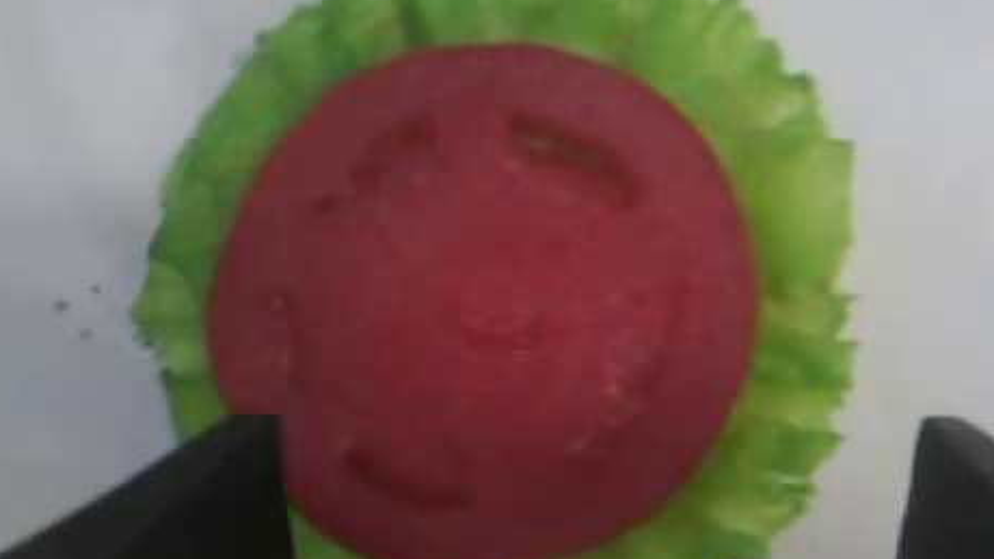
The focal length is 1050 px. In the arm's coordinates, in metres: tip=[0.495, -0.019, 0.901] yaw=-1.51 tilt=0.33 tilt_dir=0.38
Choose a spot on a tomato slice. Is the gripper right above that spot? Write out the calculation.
Tomato slice: pixel (480, 301)
Spot straight below the gripper: (624, 430)
Gap right in the picture: about -0.022 m
Gap up in the picture: about 0.019 m
Picture right, in the arm's axes = (cos(yaw), sin(yaw)) = (cos(-1.51), sin(-1.51)) = (0.061, -0.998)
Picture up, in the arm's axes = (-sin(yaw), cos(yaw)) = (0.998, 0.061)
Move = gap right * picture right + gap up * picture up = -0.022 * (0.061, -0.998) + 0.019 * (0.998, 0.061) = (0.018, 0.023) m
New position = tip + move = (0.495, -0.019) + (0.018, 0.023) = (0.513, 0.004) m
Length of the move = sqrt(0.018^2 + 0.023^2) = 0.029 m
Lined up (within 0.02 m)? 0.029 >= 0.02, so no
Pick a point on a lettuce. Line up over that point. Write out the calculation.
Lettuce: pixel (783, 182)
Spot straight below the gripper: (624, 430)
Gap right in the picture: about 0.023 m
Gap up in the picture: about 0.038 m
Picture right, in the arm's axes = (cos(yaw), sin(yaw)) = (cos(-1.51), sin(-1.51)) = (0.061, -0.998)
Picture up, in the arm's axes = (-sin(yaw), cos(yaw)) = (0.998, 0.061)
Move = gap right * picture right + gap up * picture up = 0.023 * (0.061, -0.998) + 0.038 * (0.998, 0.061) = (0.039, -0.021) m
New position = tip + move = (0.495, -0.019) + (0.039, -0.021) = (0.534, -0.040) m
Length of the move = sqrt(0.039^2 + (-0.021)^2) = 0.044 m
Lined up before moving (within 0.02 m)? 0.044 >= 0.02, so no
